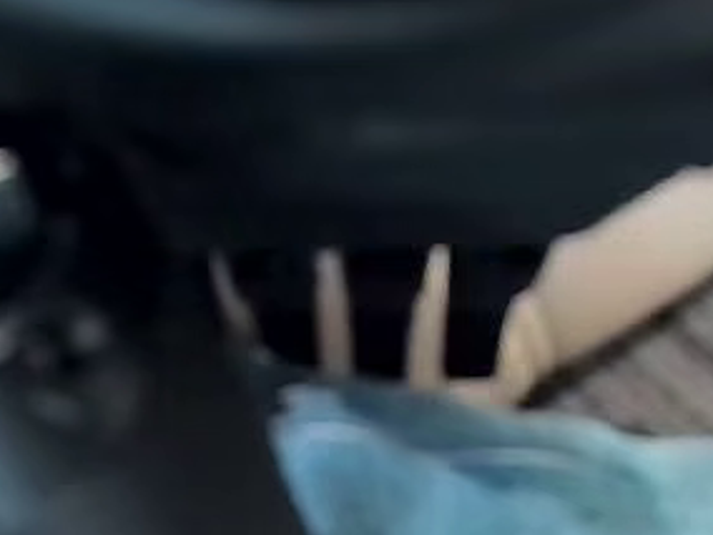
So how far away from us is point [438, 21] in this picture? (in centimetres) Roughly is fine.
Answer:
5 cm.
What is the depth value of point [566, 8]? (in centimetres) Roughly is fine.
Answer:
5 cm.
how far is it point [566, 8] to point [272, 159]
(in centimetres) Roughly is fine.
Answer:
2 cm.
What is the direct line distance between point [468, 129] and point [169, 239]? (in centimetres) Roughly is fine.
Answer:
3 cm.
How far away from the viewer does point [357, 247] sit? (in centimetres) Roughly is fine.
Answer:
7 cm.
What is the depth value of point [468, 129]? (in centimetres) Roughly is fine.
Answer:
6 cm.
